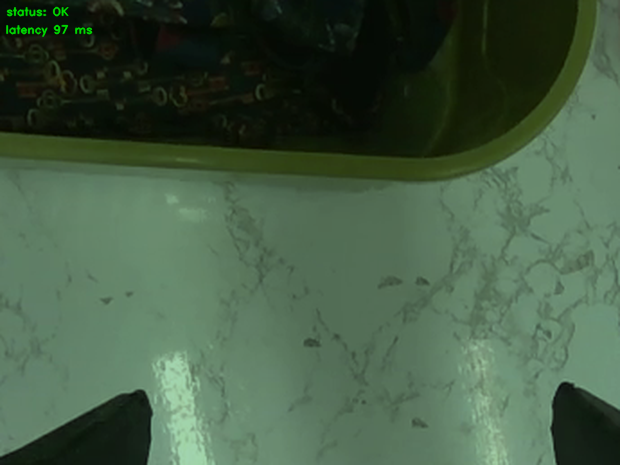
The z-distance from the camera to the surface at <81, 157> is 27 cm.
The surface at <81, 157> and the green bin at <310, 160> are 9 cm apart.
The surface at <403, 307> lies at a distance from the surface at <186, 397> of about 14 cm.
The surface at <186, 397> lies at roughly 42 cm from the camera.
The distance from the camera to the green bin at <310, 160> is 28 cm.
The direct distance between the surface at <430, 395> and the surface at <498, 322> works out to 7 cm.
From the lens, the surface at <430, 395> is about 44 cm away.
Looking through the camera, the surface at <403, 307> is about 44 cm away.
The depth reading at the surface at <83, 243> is 43 cm.
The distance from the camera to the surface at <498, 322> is 45 cm.
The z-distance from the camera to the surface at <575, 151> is 46 cm.
